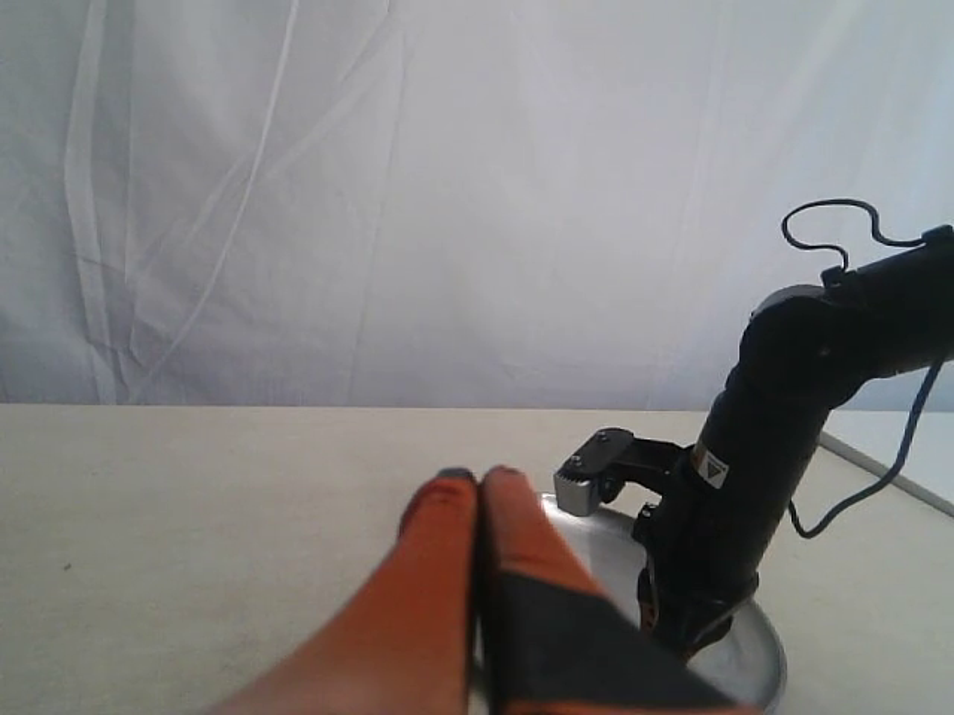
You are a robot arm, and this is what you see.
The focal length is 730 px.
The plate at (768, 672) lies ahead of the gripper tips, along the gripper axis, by 26 cm.
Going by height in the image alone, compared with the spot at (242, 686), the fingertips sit higher.
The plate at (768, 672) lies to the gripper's right.
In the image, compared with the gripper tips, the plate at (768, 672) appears lower.
